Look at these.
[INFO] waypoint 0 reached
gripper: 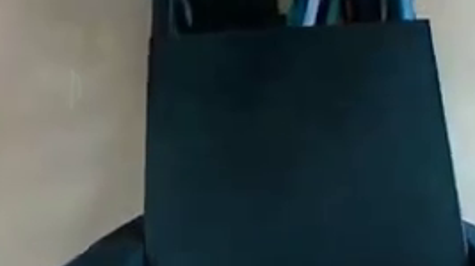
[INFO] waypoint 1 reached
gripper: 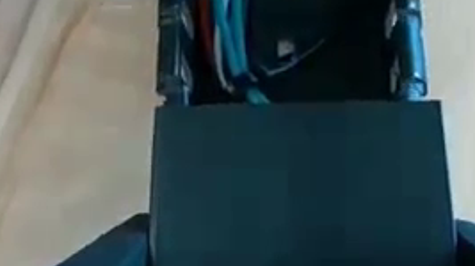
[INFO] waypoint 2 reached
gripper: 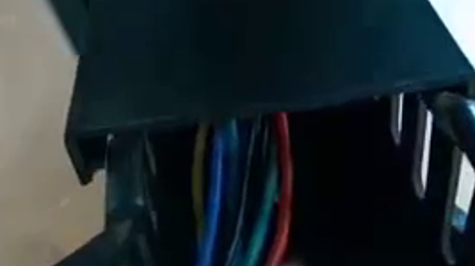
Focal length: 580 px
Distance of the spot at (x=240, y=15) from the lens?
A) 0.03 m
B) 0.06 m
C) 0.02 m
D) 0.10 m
D) 0.10 m
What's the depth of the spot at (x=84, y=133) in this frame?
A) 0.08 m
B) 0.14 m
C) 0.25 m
A) 0.08 m
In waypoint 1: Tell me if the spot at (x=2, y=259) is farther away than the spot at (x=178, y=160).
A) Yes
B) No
A) Yes
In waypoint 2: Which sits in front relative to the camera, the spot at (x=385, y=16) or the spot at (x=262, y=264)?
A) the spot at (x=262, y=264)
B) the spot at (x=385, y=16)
B) the spot at (x=385, y=16)
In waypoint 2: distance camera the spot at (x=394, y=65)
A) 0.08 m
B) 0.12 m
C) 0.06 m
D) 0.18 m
A) 0.08 m
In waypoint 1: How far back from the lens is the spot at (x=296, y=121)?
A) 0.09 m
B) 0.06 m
A) 0.09 m
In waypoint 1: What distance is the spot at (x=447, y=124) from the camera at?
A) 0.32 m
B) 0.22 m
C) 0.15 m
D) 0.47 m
C) 0.15 m
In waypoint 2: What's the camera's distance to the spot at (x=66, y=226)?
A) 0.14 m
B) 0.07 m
A) 0.14 m
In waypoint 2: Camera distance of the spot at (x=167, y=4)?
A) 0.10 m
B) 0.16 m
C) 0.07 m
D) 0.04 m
A) 0.10 m
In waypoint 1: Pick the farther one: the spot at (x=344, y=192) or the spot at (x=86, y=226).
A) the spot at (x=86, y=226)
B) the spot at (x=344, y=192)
A) the spot at (x=86, y=226)
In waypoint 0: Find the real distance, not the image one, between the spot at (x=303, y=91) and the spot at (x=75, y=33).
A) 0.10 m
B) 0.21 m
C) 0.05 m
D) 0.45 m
A) 0.10 m
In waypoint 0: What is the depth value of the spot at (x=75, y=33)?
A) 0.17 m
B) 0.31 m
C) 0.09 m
A) 0.17 m
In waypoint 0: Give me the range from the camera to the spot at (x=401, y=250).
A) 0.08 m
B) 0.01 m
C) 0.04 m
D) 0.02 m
A) 0.08 m
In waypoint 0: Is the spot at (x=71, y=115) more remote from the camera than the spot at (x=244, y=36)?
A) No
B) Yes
B) Yes
